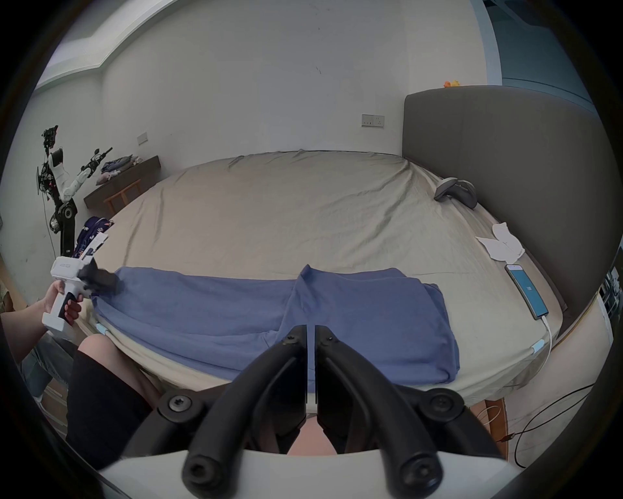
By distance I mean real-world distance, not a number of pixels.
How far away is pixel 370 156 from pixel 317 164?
0.444 m

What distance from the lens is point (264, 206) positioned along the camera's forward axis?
0.520m

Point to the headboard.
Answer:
[505,141]

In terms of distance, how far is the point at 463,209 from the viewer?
477mm

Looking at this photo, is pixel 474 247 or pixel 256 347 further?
pixel 474 247

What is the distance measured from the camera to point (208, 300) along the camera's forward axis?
265 mm

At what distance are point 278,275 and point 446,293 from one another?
0.286 m

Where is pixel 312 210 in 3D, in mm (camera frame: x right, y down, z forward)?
(3, -105, 482)

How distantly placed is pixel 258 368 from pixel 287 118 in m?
1.471

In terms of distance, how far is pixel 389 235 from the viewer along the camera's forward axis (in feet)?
1.232

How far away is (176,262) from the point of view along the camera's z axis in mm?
341

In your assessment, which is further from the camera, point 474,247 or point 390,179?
point 390,179

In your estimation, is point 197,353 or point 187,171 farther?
point 187,171

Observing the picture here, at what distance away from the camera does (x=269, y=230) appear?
0.417 metres

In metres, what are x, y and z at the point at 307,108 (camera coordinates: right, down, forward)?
(-0.029, -1.019, 1.069)

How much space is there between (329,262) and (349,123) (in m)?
1.264

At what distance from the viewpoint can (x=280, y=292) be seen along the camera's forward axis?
10.75 inches

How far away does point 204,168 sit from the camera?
1147 millimetres
